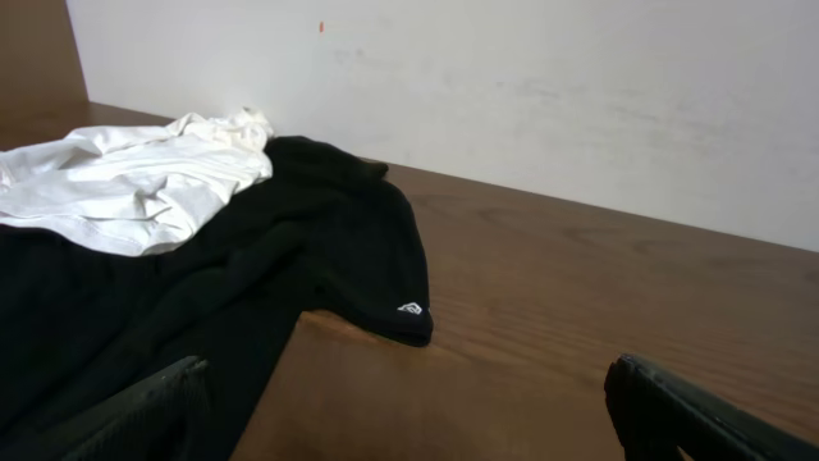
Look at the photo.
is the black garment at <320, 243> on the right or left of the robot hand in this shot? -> left
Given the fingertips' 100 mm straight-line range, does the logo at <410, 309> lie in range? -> nope
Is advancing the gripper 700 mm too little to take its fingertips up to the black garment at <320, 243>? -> nope
